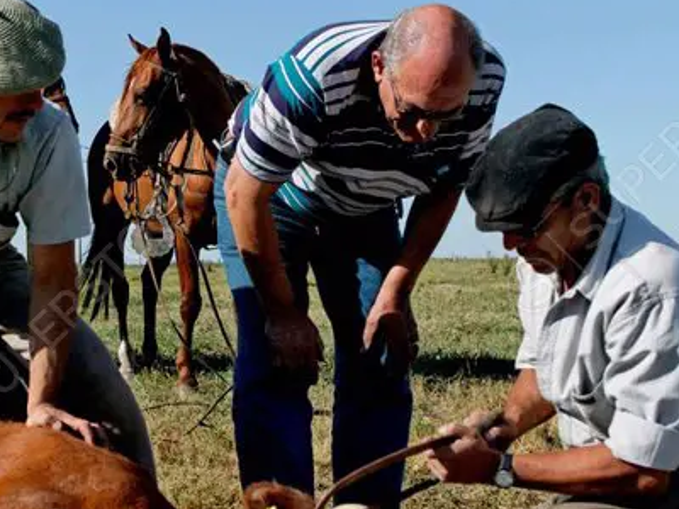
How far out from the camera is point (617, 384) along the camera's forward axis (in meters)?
3.35

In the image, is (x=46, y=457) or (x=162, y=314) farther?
(x=162, y=314)

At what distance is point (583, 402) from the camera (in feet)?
11.9

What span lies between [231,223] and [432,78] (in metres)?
1.18

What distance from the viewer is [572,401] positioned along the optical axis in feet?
12.0

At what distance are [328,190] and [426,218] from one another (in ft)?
1.38

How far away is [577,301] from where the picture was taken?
11.6ft

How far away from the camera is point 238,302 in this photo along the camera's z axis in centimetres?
480

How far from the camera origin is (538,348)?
379 centimetres

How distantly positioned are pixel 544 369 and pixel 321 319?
39.7 feet

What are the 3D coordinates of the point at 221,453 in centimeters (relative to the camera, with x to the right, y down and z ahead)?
(-65, 110, 650)

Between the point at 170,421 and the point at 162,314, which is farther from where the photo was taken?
the point at 162,314

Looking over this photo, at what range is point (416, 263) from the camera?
485 cm

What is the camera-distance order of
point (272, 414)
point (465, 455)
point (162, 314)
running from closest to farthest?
point (465, 455), point (272, 414), point (162, 314)

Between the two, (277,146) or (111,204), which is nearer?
(277,146)

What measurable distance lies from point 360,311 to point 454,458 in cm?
190

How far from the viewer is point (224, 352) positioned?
11813mm

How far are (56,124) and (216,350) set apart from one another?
7.43 m

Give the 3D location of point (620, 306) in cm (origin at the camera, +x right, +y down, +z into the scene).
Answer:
(76, 15, 335)

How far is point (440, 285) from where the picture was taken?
85.6 feet

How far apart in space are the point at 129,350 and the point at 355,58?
7.12m

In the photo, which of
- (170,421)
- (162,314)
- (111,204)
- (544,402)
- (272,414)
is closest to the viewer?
(544,402)

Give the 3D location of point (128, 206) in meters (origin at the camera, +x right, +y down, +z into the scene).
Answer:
(-1.90, -0.44, 10.61)
